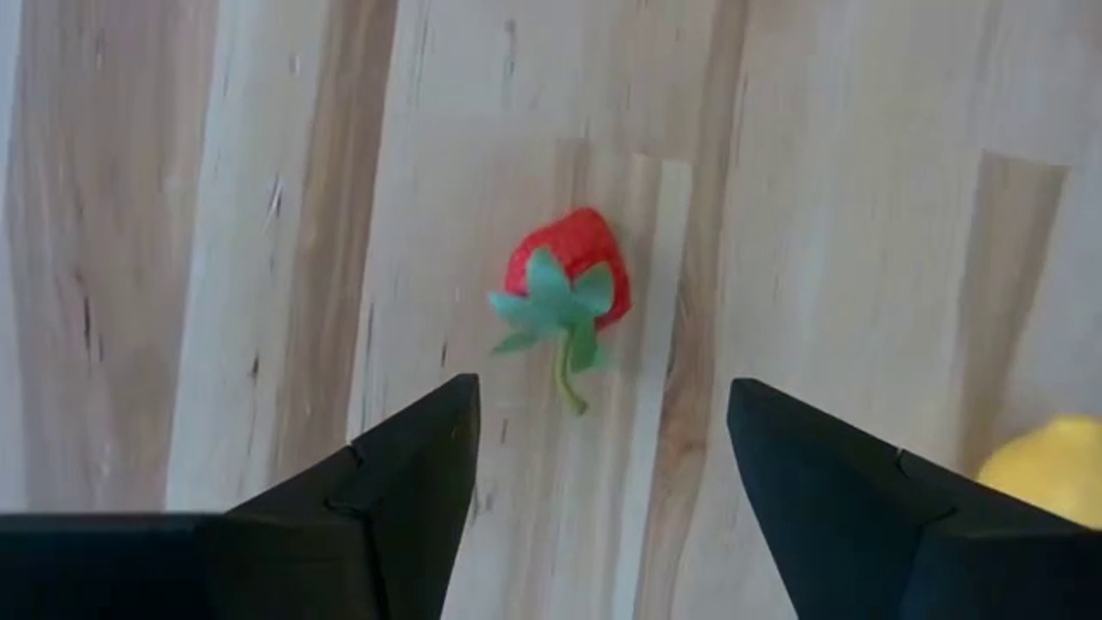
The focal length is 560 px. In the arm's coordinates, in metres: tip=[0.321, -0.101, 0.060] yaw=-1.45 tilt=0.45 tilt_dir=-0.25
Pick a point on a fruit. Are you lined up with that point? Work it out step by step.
Fruit: at (1042, 467)
Where the gripper would land: (561, 395)
Error right in the image ≈ 0.134 m
Error up in the image ≈ -0.020 m
Image right, in the arm's axes = (cos(yaw), sin(yaw)) = (cos(-1.45), sin(-1.45)) = (0.121, -0.993)
Image up, in the arm's axes = (-sin(yaw), cos(yaw)) = (0.993, 0.121)
Move = error right * image right + error up * image up = 0.134 * (0.121, -0.993) + (-0.020) * (0.993, 0.121) = (-0.004, -0.135) m
Target = tip + move = (0.321, -0.101) + (-0.004, -0.135) = (0.317, -0.236) m
Distance to move = sqrt((-0.004)^2 + (-0.135)^2) = 0.135 m
Lined up (within 0.02 m)? 0.135 >= 0.02, so no
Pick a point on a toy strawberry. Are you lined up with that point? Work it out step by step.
Toy strawberry: at (563, 298)
Where the gripper would land: (561, 395)
Error right in the image ≈ -0.004 m
Error up in the image ≈ 0.025 m
Image right, in the arm's axes = (cos(yaw), sin(yaw)) = (cos(-1.45), sin(-1.45)) = (0.121, -0.993)
Image up, in the arm's axes = (-sin(yaw), cos(yaw)) = (0.993, 0.121)
Move = error right * image right + error up * image up = -0.004 * (0.121, -0.993) + 0.025 * (0.993, 0.121) = (0.024, 0.007) m
Target = tip + move = (0.321, -0.101) + (0.024, 0.007) = (0.345, -0.094) m
Distance to move = sqrt(0.024^2 + 0.007^2) = 0.025 m
Lined up (within 0.02 m)? 0.025 >= 0.02, so no
